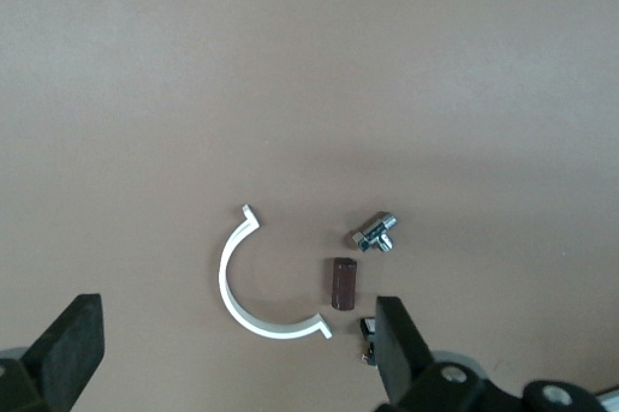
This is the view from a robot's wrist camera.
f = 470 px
How big is the sideways gap from the hand to the spot at pixel <373, 233>, and which way? Use inches. Use a full sentence. Lining my fingers up with the spot at pixel <373, 233> takes a sideways move of 5.6 in right.
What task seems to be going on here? A gripper seems to be getting ready to pick up small parts from a flat surface.
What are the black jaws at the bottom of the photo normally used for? Gripping and holding objects
What advance is still needed to bring the fingertips level with the spot at pixel <373, 233>? Use inches. Use a full sentence. Looking down the gripper's axis, the fingertips are behind the spot at pixel <373, 233> by 16.3 in.
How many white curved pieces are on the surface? One
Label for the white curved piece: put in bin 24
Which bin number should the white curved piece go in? Bin 24
